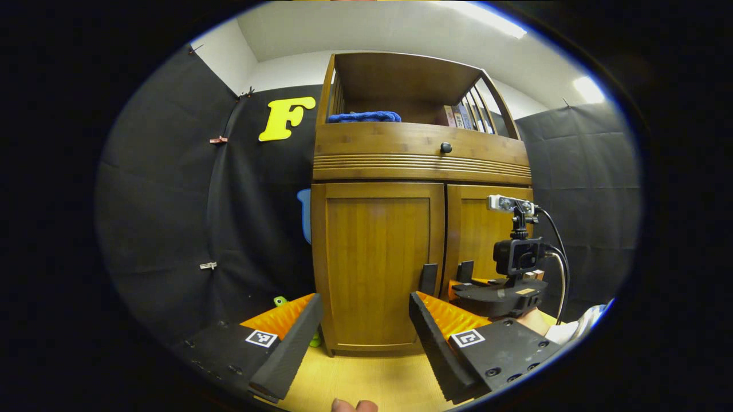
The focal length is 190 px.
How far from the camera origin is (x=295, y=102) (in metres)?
0.81

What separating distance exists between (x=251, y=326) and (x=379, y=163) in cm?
36.6

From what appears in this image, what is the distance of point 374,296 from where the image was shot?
377 millimetres

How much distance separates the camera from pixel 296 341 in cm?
7.4

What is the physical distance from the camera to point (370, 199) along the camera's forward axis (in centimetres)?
37.2

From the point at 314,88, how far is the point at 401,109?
55.9 cm

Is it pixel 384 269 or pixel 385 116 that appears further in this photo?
pixel 385 116

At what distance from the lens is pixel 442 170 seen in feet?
1.19

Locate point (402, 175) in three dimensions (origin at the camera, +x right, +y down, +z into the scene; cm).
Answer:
(7.6, -7.9, 36.6)

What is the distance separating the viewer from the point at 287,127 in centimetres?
79.7

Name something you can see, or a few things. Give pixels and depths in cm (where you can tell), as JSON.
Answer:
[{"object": "wooden floor", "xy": [366, 377]}, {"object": "dark knob", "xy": [445, 147], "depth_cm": 34.7}, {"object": "wooden shoe cabinet", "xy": [421, 160], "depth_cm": 36.7}, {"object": "blue cloth", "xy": [365, 117], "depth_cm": 42.6}]

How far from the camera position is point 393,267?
37.5 cm

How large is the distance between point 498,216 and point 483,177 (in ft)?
0.38

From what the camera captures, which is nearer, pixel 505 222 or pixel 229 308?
pixel 505 222

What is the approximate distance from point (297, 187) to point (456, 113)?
806 mm

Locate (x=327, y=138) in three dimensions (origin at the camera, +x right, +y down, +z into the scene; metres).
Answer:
(-0.087, -0.180, 0.375)

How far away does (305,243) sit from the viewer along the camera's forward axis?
2.678 feet

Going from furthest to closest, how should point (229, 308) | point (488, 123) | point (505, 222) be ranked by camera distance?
1. point (229, 308)
2. point (488, 123)
3. point (505, 222)
